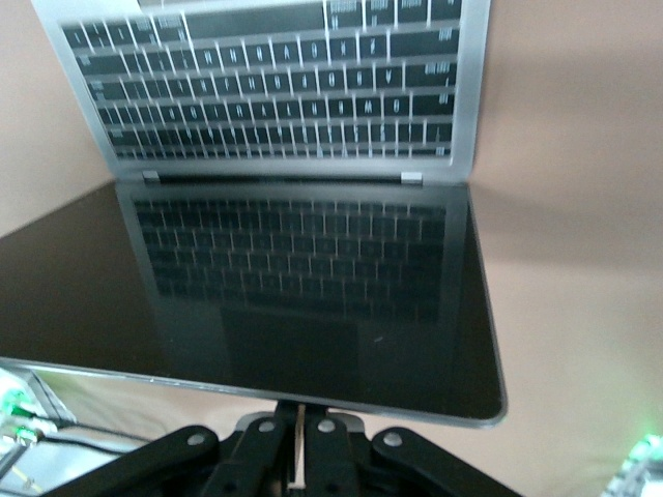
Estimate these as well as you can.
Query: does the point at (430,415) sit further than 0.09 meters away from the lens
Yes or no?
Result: yes
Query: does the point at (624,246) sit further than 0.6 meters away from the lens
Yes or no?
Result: no
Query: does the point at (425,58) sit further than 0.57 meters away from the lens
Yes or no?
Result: no
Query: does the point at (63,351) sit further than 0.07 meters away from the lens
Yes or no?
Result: yes
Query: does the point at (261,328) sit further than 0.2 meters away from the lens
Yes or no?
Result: no
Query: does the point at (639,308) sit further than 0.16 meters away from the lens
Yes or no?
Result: yes
